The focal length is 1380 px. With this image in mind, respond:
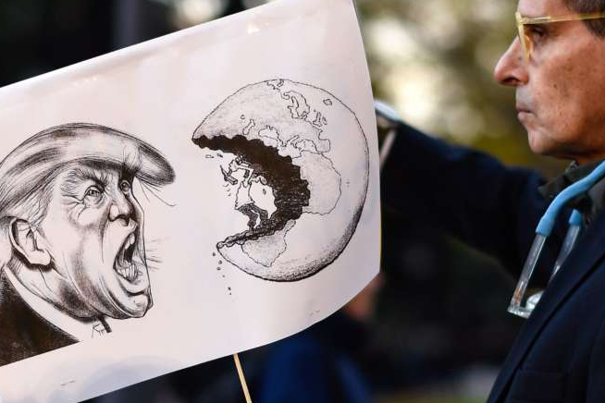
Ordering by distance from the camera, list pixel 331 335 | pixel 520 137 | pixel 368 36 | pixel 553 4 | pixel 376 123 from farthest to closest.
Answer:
1. pixel 368 36
2. pixel 520 137
3. pixel 331 335
4. pixel 376 123
5. pixel 553 4

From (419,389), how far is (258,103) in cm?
2786

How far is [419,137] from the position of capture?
2771mm

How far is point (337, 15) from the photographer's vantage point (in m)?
2.33

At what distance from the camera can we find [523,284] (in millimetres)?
2302

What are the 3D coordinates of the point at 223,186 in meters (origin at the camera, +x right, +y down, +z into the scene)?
(-0.13, -0.03, 2.30)

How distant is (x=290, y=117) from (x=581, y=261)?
0.56 m

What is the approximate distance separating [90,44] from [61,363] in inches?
689

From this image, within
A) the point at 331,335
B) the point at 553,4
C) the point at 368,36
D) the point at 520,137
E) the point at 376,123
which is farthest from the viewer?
the point at 368,36

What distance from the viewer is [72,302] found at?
225 cm

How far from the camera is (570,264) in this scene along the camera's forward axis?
6.78 ft

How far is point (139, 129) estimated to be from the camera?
226 centimetres

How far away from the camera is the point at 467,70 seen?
1294 cm

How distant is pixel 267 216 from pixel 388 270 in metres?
23.4

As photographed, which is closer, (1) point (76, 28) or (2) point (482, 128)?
(2) point (482, 128)

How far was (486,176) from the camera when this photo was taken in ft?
9.03

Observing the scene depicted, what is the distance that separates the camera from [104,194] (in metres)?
2.26

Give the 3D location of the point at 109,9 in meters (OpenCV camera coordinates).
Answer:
(-2.72, -2.71, 19.54)

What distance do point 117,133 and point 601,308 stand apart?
833 mm

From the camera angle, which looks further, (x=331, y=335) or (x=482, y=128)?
(x=482, y=128)

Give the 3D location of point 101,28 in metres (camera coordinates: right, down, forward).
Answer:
(-2.82, -2.43, 19.42)

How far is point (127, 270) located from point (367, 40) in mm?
16705

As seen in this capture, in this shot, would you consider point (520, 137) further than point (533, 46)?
Yes
